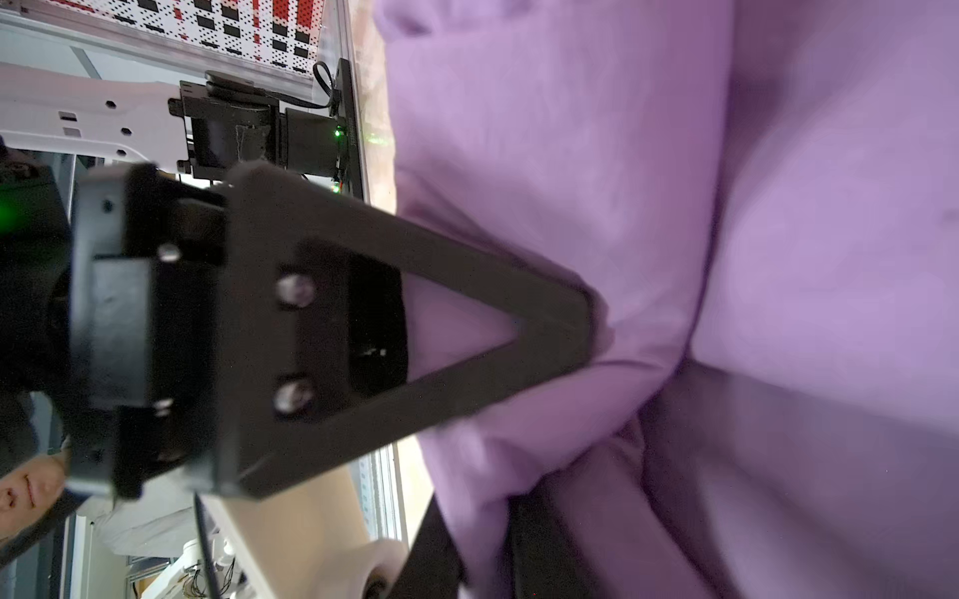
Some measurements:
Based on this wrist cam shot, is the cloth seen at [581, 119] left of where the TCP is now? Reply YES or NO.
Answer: NO
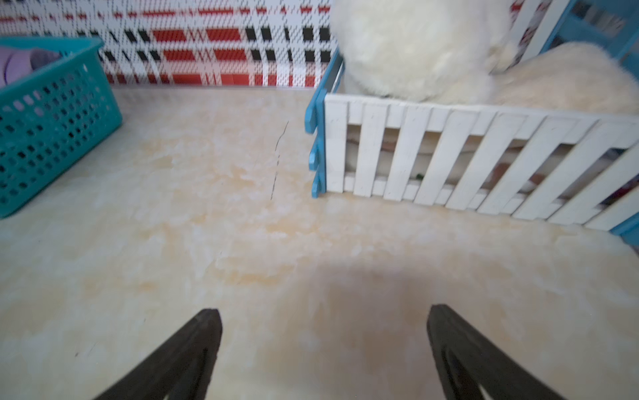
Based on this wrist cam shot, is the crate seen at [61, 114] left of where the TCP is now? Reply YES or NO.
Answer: YES
